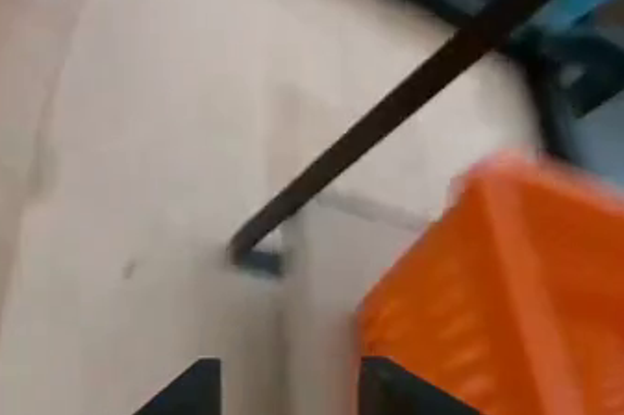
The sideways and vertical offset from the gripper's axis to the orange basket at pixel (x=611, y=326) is 0.129 meters to the right and 0.037 meters down.
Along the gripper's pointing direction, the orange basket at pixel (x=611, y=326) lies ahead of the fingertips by 0.102 meters.
